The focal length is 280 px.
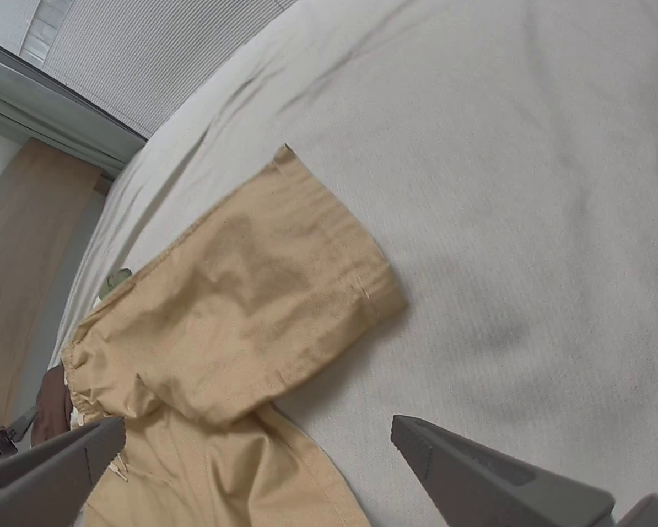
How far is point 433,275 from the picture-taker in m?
0.17

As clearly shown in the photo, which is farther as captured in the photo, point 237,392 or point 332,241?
point 332,241

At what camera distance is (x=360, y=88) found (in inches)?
11.14

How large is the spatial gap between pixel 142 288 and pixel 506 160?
0.42 meters

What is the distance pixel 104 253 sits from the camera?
63.5 centimetres

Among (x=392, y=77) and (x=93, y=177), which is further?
(x=93, y=177)

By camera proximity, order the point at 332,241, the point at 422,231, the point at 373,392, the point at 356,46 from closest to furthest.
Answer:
the point at 373,392 < the point at 422,231 < the point at 332,241 < the point at 356,46

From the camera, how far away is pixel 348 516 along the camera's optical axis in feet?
0.37

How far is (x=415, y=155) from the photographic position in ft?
0.69

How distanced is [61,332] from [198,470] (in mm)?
856

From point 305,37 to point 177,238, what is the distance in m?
0.44

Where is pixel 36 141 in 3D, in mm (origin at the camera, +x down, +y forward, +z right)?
(-583, 778, -1246)

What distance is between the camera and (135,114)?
97.4 centimetres

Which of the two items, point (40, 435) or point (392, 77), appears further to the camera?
point (40, 435)

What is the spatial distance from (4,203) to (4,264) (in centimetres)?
26.7

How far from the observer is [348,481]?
0.14 m

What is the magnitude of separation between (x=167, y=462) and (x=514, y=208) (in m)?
0.34

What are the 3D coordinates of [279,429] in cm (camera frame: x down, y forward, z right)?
(10.6, 16.4, -2.8)

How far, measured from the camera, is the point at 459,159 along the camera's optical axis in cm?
18.7

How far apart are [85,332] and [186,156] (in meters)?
0.39

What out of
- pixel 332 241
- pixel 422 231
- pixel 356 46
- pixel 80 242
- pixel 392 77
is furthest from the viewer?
pixel 80 242

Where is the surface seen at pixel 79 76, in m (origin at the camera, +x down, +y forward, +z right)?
(-0.816, 0.761, -0.972)

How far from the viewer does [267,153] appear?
0.33 meters
